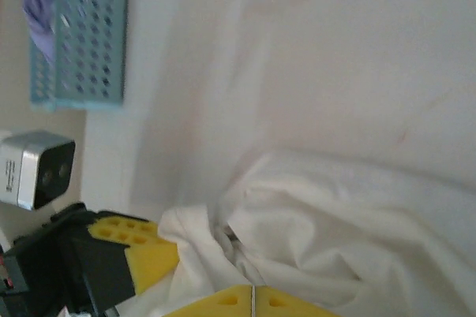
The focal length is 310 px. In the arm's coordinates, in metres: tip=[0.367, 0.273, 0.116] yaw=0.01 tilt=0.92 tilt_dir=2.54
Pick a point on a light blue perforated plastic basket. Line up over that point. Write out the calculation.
Light blue perforated plastic basket: pixel (84, 79)
Going straight down, the gripper lands at: (384, 258)
Error right in the picture ≈ -0.349 m
Error up in the picture ≈ 0.171 m
Picture right, in the arm's axes = (cos(yaw), sin(yaw)) = (cos(0.01), sin(0.01)) = (1.000, 0.010)
Picture up, in the arm's axes = (-sin(yaw), cos(yaw)) = (-0.010, 1.000)
Move = error right · picture right + error up · picture up = -0.349 · (1.000, 0.010) + 0.171 · (-0.010, 1.000) = (-0.351, 0.168) m
Target = tip + move = (0.367, 0.273) + (-0.351, 0.168) = (0.016, 0.441) m
Distance to move = √((-0.351)² + 0.168²) = 0.389 m
Lined up to begin with (within 0.02 m)? 0.389 ≥ 0.02, so no
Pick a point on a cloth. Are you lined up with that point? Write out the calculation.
Cloth: pixel (346, 248)
Going straight down, the gripper lands at: (384, 258)
Error right in the picture ≈ -0.021 m
Error up in the picture ≈ 0.002 m
Picture right, in the arm's axes = (cos(yaw), sin(yaw)) = (cos(0.01), sin(0.01)) = (1.000, 0.010)
Picture up, in the arm's axes = (-sin(yaw), cos(yaw)) = (-0.010, 1.000)
Move = error right · picture right + error up · picture up = -0.021 · (1.000, 0.010) + 0.002 · (-0.010, 1.000) = (-0.021, 0.002) m
Target = tip + move = (0.367, 0.273) + (-0.021, 0.002) = (0.346, 0.275) m
Distance to move = √((-0.021)² + 0.002²) = 0.021 m
Lined up (within 0.02 m)? 0.021 ≥ 0.02, so no
